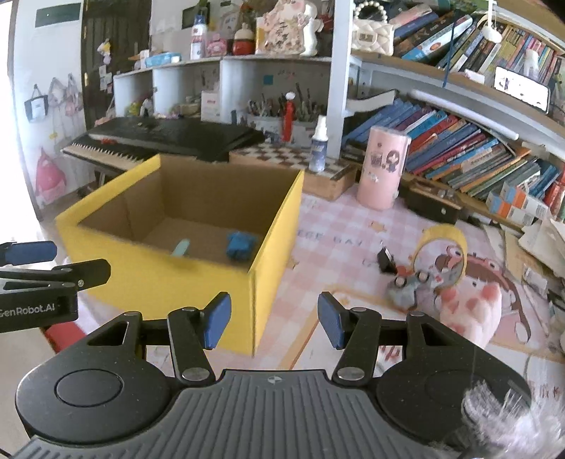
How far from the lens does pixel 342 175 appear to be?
529 millimetres

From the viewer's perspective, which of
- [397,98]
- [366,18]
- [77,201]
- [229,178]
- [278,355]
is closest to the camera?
[278,355]

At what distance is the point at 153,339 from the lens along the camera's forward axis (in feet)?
0.27

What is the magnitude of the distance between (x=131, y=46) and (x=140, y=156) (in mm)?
1152

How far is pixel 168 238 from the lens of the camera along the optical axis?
0.39 meters

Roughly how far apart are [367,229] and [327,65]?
0.66 metres

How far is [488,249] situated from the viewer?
412mm

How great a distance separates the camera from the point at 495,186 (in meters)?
0.49

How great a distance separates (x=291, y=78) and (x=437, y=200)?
683mm

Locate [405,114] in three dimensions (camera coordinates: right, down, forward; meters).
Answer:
(0.331, -0.302, 0.551)

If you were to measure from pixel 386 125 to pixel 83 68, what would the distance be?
242.9 cm

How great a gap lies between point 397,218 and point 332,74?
356 mm

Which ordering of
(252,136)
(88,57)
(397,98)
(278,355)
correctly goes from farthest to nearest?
(88,57) > (252,136) > (397,98) > (278,355)

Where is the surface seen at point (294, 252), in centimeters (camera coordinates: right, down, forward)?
(3.1, 2.5, 38.1)

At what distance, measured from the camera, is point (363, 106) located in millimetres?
560

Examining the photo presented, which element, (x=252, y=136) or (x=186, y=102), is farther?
(x=186, y=102)

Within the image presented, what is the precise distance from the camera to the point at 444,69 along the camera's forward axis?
1.307 feet

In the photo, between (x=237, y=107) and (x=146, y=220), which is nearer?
(x=146, y=220)

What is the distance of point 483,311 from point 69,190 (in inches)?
107.50

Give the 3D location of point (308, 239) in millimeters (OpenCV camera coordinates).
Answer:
(54, 7, 408)

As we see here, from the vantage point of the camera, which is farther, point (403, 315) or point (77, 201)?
point (77, 201)

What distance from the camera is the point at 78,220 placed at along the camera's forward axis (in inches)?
9.63

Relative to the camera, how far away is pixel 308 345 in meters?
0.26
